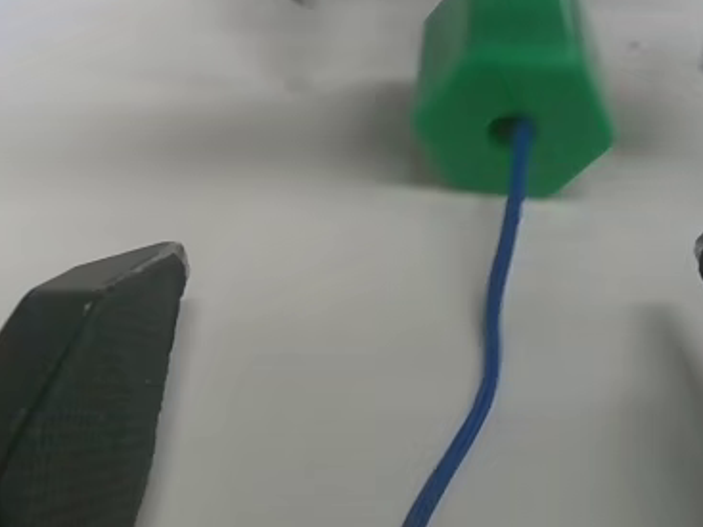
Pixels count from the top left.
In this photo, does point x=506, y=343 lie less than 19 cm from the point the shot was taken from?
Yep
How far from point x=506, y=343 is point x=177, y=416? In centimeters, please.
About 4.6 cm
How much distance separates the camera from point x=272, y=347? In centimeters, please.
About 10.9 cm
What's the camera depth reading for point x=177, y=416? In centimeters, please.
About 10.3 cm
Point x=364, y=87 and point x=385, y=380: which one is nearer to the camera?
Point x=385, y=380
In the actual world, point x=364, y=87 is how far from point x=272, y=347? In centimeters, please.
About 6.0 cm
Give me the depth of point x=343, y=497. In centimeters, please.
About 9.7 cm
